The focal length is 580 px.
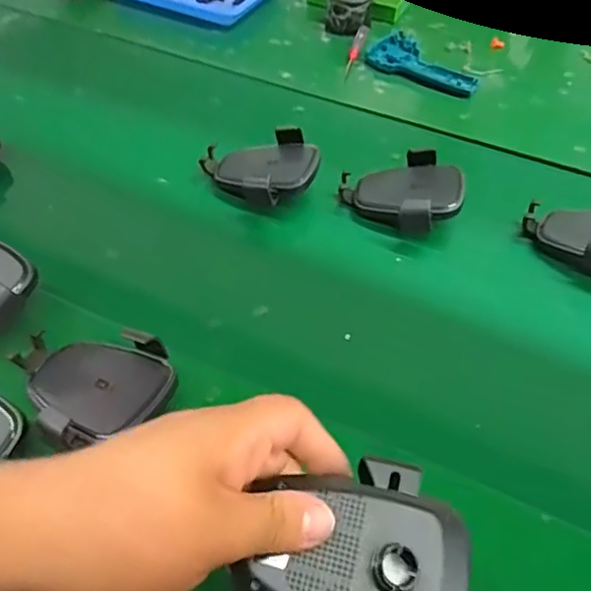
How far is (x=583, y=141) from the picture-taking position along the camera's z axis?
658 millimetres

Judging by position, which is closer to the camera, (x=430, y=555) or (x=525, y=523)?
(x=430, y=555)

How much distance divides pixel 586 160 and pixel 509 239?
16.7 centimetres

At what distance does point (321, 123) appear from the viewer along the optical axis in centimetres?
67.0

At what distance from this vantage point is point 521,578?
0.402m

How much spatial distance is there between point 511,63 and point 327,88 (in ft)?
0.836

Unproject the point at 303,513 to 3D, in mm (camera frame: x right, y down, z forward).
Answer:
(3, 91, 240)

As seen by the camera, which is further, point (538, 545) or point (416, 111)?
point (416, 111)

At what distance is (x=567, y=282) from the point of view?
20.74 inches

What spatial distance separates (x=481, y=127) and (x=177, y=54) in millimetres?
407

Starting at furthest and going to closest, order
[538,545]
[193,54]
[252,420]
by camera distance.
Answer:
[193,54] > [538,545] > [252,420]

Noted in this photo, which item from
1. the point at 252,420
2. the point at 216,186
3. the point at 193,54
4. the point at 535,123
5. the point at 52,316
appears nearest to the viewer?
the point at 252,420

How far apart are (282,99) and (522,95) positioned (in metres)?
0.299

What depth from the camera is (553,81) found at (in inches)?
29.15

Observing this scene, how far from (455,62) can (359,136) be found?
22.2 cm

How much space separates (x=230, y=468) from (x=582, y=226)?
1.439 feet

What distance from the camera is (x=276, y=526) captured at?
23.2cm

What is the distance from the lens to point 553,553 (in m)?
0.395

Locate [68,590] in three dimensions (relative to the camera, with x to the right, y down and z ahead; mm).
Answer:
(-74, 96, 188)

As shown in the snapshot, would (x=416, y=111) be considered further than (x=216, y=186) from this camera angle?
Yes

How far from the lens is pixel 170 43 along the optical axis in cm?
79.0

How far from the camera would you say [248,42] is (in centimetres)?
79.6

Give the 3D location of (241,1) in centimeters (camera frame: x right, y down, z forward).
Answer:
(-7.8, -42.9, 84.2)
